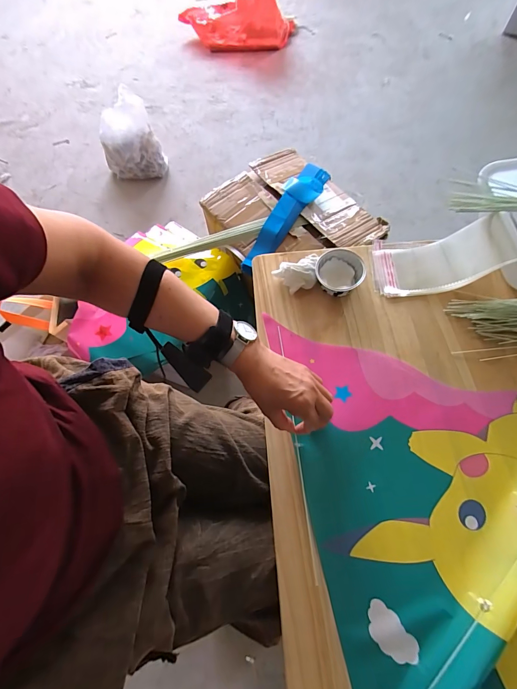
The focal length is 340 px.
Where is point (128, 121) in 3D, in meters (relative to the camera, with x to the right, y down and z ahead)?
(-0.535, -0.914, 1.388)

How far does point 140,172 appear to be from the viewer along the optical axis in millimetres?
1433

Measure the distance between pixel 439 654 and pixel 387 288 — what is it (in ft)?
1.612

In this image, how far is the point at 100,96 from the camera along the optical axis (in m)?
1.762

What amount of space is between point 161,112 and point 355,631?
2.053 meters

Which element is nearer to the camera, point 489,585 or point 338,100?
point 489,585

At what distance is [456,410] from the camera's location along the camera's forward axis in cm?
50.6

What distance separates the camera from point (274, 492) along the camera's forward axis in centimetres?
48.6

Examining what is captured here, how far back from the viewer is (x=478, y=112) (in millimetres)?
1502

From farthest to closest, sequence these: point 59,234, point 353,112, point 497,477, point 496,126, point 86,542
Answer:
point 353,112, point 496,126, point 497,477, point 86,542, point 59,234

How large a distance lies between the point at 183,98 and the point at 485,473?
206.3cm

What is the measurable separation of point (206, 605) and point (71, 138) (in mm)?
1990

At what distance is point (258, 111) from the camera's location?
166.5cm

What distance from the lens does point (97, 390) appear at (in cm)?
42.5

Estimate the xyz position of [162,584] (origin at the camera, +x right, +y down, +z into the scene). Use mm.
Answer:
(-114, 284, 401)

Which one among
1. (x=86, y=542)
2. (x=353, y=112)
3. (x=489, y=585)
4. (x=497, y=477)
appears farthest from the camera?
(x=353, y=112)

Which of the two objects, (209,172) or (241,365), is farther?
(209,172)

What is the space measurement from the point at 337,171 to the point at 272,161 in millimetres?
642

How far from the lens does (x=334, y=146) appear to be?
1557mm

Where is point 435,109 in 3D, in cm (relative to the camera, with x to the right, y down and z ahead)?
(83.1, -110.3, 158.9)

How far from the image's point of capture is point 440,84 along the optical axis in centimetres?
162.2

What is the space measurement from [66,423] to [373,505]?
1.333 ft
